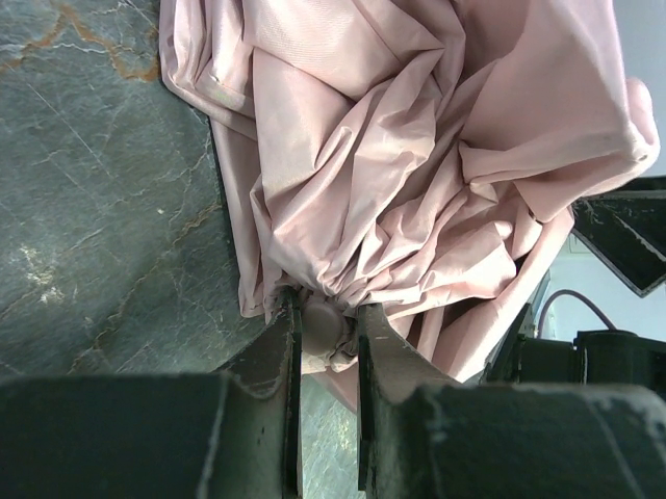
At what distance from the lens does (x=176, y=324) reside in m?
0.137

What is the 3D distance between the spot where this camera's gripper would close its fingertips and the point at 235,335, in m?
0.041

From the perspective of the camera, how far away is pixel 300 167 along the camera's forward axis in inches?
5.29

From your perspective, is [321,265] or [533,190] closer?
[321,265]

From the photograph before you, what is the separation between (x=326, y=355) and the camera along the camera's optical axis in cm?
14.1

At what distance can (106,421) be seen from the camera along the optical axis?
0.032 m

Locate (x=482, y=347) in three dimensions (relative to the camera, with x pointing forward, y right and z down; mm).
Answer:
(175, 62, 42)

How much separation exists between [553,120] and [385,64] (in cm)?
6.0

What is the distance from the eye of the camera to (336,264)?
0.131m

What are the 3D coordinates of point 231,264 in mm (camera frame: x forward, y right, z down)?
(156, -41, 5)

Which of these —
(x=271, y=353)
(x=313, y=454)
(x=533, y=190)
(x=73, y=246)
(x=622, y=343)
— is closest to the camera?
(x=271, y=353)

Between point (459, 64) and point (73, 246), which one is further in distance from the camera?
point (459, 64)

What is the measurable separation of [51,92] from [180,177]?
0.042m

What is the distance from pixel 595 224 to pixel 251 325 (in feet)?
0.683

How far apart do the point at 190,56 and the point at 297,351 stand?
0.100 meters

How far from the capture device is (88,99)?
115 mm

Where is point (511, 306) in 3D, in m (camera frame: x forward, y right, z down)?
(0.177, 0.075, 0.024)

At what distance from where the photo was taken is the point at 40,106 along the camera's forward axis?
10.5 centimetres

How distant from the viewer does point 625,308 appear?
67.2 cm

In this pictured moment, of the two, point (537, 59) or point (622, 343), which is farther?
point (622, 343)

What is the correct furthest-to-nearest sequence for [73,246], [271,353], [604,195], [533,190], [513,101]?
1. [604,195]
2. [533,190]
3. [513,101]
4. [73,246]
5. [271,353]

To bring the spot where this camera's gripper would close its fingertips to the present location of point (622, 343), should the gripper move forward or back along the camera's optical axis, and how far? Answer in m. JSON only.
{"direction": "forward", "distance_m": 0.261}

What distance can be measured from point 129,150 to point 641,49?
68.0cm

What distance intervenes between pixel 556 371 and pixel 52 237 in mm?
485

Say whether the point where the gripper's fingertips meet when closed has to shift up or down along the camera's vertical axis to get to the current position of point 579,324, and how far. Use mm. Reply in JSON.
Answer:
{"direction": "down", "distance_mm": 113}

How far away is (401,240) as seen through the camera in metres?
0.140

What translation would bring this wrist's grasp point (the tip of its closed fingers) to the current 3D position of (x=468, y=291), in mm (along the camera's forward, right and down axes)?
(17, 55, -3)
